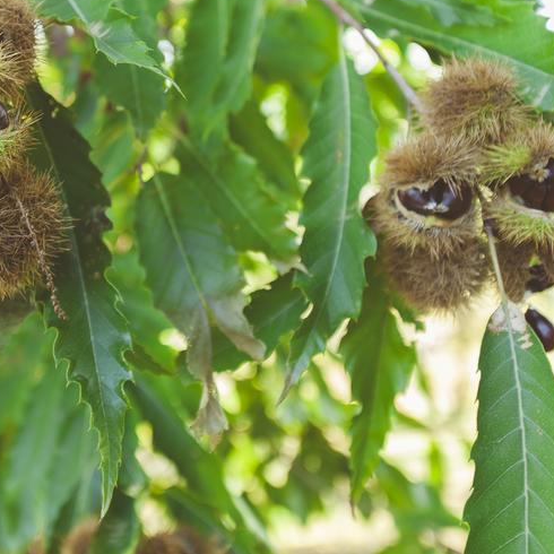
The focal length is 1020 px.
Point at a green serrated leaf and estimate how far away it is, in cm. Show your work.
Position in the image: (87, 284)
Opposite edges: (35, 86), (112, 496)
Span in pixels = sqrt((112 - 35)^2 + (496 - 86)^2) = 417 px
Physical span ≈ 16.0 cm
Distance = focal length * physical span / span in pixels = 1020 * 16.0 / 417 = 39.1 cm
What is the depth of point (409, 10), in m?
0.483
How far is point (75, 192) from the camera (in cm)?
41.1
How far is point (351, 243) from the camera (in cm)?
41.2
